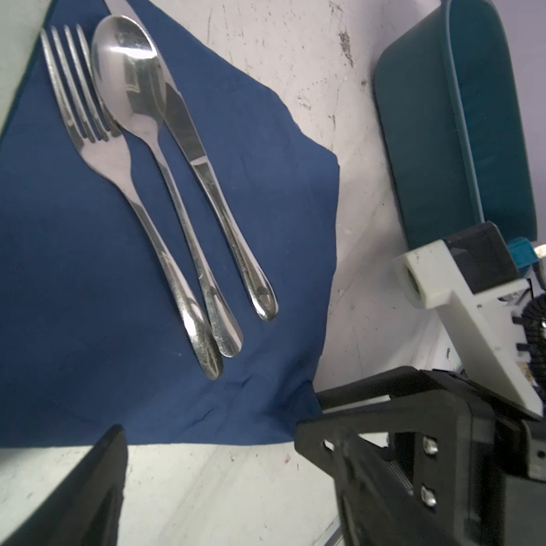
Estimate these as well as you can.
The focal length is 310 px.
You point straight at the teal tray seen at (446, 95) after moving 6.3 inches right and 3.7 inches up.
The left/right displacement of the knife seen at (179, 120) relative to the tool tip is 1.1 inches left.
To grasp the fork seen at (100, 143), the jaws have to slide left.
For the fingertips to be even with the knife seen at (179, 120), the arm must advance 4.8 inches.
The gripper's remaining advance to be level with the teal tray seen at (446, 95) is 7.7 inches.
The along-axis distance from the fingertips to the fork seen at (100, 143) works out to 3.7 inches.
From the hand camera's perspective, the fork seen at (100, 143) is offset from the gripper centerline by 2.9 inches up.
